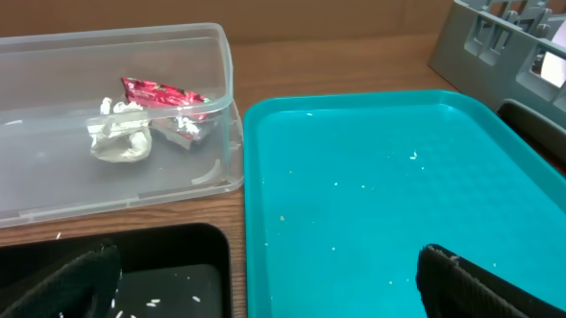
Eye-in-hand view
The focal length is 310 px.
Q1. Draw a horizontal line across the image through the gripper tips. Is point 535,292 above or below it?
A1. below

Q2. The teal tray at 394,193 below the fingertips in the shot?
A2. no

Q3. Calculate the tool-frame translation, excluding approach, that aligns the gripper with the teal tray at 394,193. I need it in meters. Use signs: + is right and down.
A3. (0.120, 0.100)

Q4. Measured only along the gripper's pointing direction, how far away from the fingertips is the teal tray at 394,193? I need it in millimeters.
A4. 178

